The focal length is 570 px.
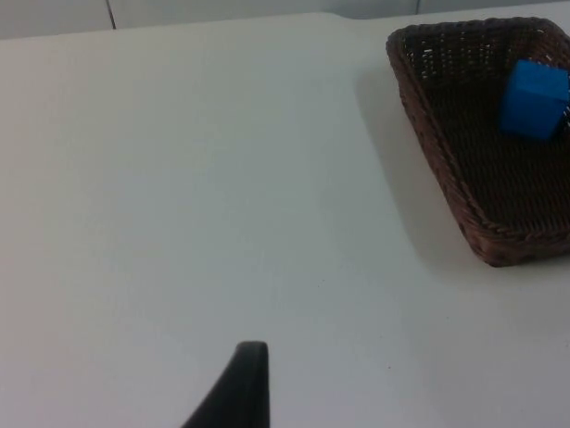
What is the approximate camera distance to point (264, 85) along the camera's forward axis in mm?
650

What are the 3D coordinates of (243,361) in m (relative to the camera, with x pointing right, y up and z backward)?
(-0.010, -0.035, -0.134)

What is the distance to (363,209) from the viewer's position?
525 millimetres

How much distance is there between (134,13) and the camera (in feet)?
2.338

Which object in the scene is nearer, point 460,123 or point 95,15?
point 460,123

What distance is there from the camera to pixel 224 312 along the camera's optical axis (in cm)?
45.3

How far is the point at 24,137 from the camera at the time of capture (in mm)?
592

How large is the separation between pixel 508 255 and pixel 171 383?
0.908ft

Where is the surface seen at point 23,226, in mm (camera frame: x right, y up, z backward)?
(-233, -11, -512)

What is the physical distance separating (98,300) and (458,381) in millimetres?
285

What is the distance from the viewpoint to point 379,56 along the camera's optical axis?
689 millimetres

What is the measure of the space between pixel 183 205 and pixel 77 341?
6.11 inches

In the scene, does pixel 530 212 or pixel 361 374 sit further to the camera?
pixel 530 212

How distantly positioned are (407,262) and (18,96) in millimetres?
461

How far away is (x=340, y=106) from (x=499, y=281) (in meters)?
0.259

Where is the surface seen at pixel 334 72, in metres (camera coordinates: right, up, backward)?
(0.057, 0.165, -0.666)

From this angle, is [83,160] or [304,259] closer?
[304,259]

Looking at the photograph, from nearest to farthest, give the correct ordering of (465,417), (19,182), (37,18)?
(465,417) → (19,182) → (37,18)

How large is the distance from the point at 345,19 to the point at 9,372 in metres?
0.563

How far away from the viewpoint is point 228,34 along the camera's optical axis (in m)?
0.721

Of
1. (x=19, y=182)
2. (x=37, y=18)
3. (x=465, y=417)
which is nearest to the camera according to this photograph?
(x=465, y=417)

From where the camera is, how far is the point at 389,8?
0.769 m

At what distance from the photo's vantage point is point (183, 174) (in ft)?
1.823
